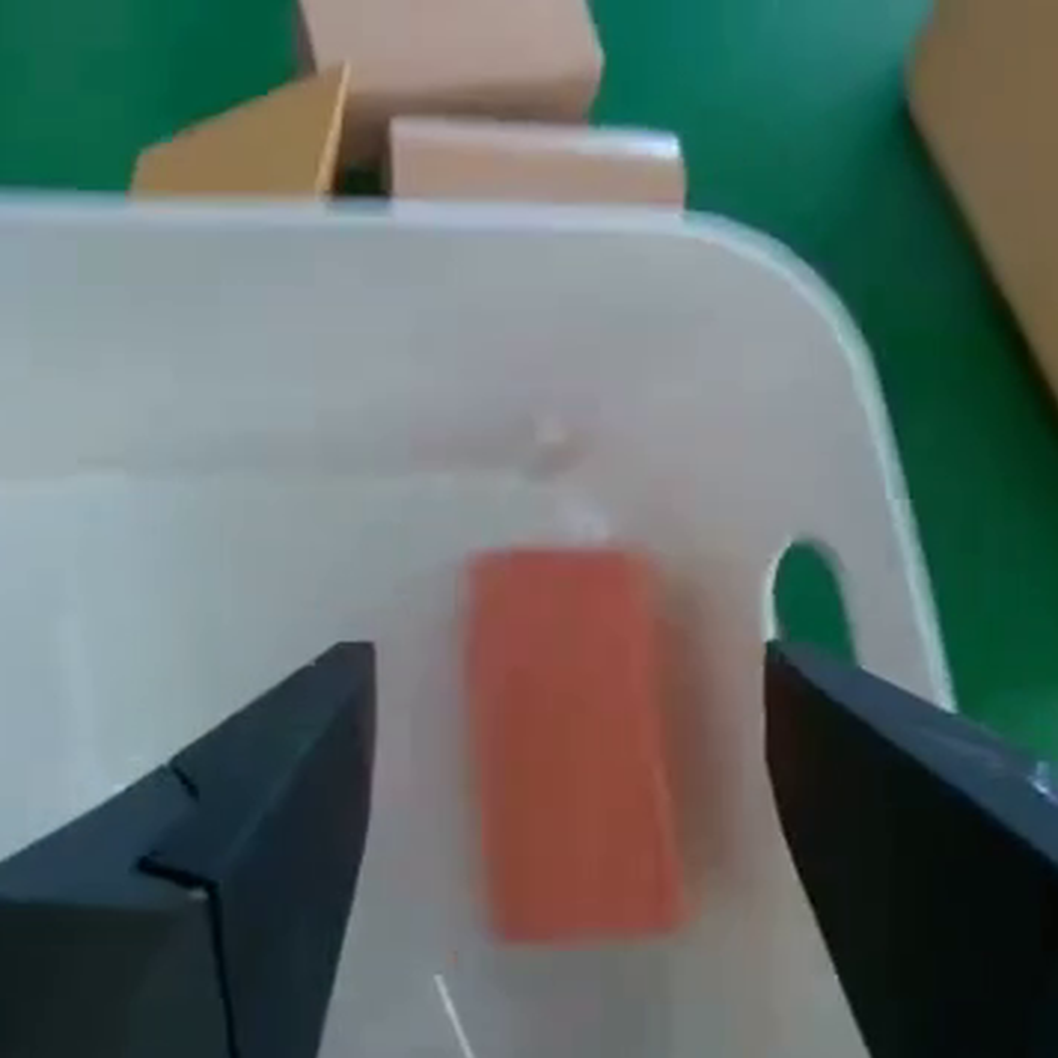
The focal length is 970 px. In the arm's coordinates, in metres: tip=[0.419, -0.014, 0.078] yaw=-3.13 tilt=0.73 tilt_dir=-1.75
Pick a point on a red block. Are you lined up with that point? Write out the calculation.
Red block: pixel (572, 741)
Spot straight below the gripper: (516, 746)
Offset right in the picture ≈ 0.009 m
Offset up in the picture ≈ 0.001 m
Picture right, in the arm's axes = (cos(yaw), sin(yaw)) = (cos(-3.13), sin(-3.13)) = (-1.000, -0.012)
Picture up, in the arm's axes = (-sin(yaw), cos(yaw)) = (0.012, -1.000)
Move = offset right * picture right + offset up * picture up = 0.009 * (-1.000, -0.012) + 0.001 * (0.012, -1.000) = (-0.009, -0.001) m
Goal = tip + move = (0.419, -0.014) + (-0.009, -0.001) = (0.410, -0.015) m
Distance to move = sqrt((-0.009)^2 + (-0.001)^2) = 0.009 m
Lined up (within 0.02 m)? 0.009 < 0.02, so yes
